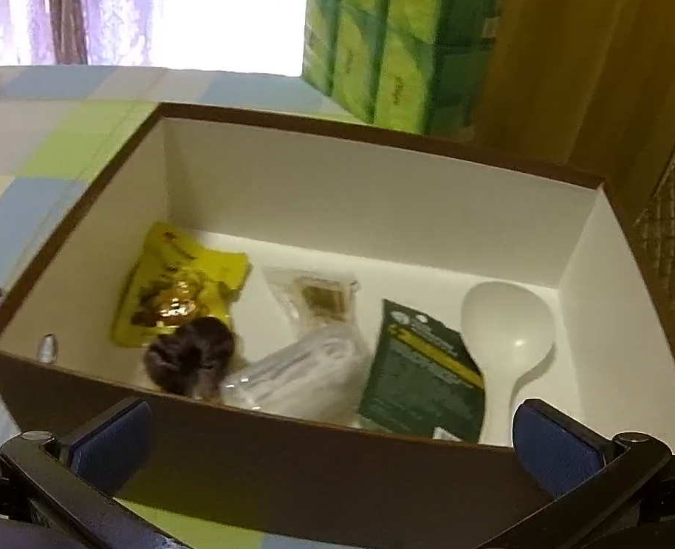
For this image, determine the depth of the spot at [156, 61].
60.6 inches.
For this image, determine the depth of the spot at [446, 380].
13.8 inches.
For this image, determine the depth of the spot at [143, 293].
14.9 inches.
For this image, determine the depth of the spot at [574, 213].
15.9 inches.
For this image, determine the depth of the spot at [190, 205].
17.4 inches.
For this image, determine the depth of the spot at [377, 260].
17.9 inches.
